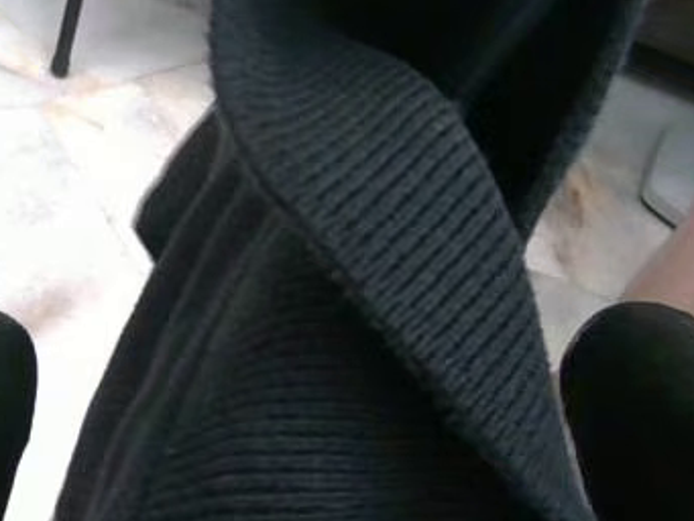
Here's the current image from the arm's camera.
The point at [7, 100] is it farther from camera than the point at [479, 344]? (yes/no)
Yes

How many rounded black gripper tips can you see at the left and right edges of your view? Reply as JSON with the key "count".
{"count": 2}

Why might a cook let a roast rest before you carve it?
Resting lets the juices settle back into the meat so that fewer run out when it is cut.

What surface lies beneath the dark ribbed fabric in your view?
A pale, marbled tile floor lies beneath it.

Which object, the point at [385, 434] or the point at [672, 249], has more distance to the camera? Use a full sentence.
Of the pair the point at [385, 434] and the point at [672, 249], the one farther out is the point at [672, 249].

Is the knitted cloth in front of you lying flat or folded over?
It is folded over on itself rather than lying flat.

